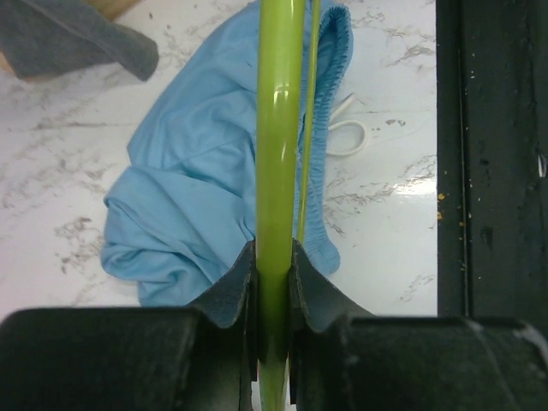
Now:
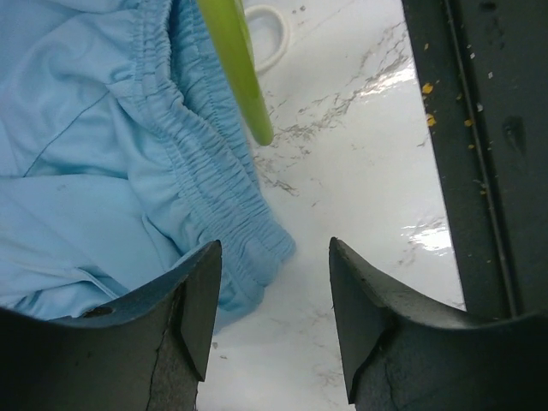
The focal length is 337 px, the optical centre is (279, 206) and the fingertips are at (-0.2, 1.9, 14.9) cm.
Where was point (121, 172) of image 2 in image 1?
[231, 188]
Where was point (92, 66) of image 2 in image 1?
[246, 121]
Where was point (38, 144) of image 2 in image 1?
[184, 154]
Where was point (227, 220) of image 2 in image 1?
[302, 237]
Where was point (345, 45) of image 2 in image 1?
[398, 157]
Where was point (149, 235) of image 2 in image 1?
[244, 234]
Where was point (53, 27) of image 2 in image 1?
[225, 92]
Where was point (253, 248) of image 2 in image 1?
[317, 257]
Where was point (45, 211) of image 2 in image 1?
[179, 197]
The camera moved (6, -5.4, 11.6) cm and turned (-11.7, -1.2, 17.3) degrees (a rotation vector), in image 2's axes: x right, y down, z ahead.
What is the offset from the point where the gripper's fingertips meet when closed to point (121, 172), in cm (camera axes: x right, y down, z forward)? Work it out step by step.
Same point in image 1: (231, 188)
Lens distortion: small
With the camera's turn undone = (231, 188) rotated by (11.7, 1.2, -17.3) degrees = (223, 133)
Parallax in x = 223 - 121 = 102 px
Pixels from centre = 223 - 279 = -56 px
Depth = (focal length * move right - pixels from centre * move ahead) / parallax = (337 * 6 - (-56) * 11.6) / 102 = (2022 - (-649.6)) / 102 = 2671.6 / 102 = 26.2 cm
Right of the camera = (x - centre x) * depth / focal length = (121 - 279) * 26.2 / 337 = -12.3 cm
Down from the camera = (y - centre y) * depth / focal length = (172 - 206) * 26.2 / 337 = -2.6 cm
From the fingertips = (right, down, depth) - fingertips = (-12.3, -2.6, 26.2) - (-0.2, 1.9, 14.9) = (-12.1, -4.5, 11.3) cm
Between the fingers? no
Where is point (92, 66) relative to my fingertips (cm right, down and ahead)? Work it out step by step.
Same point in image 1: (246, 121)
Lens distortion: small
With the camera's turn undone = (246, 121) rotated by (11.7, 1.2, -17.3) degrees = (215, 58)
Parallax in x = 215 - 92 = 123 px
Pixels from centre = 215 - 279 = -64 px
Depth = (focal length * move right - pixels from centre * move ahead) / parallax = (337 * 6 - (-64) * 11.6) / 123 = (2022 - (-742.4)) / 123 = 2764.4 / 123 = 22.5 cm
Right of the camera ~ -12.7 cm
Down from the camera ~ -9.5 cm
From the fingertips = (right, down, depth) - fingertips = (-12.7, -9.5, 22.5) - (-0.2, 1.9, 14.9) = (-12.5, -11.4, 7.6) cm
Between the fingers? no
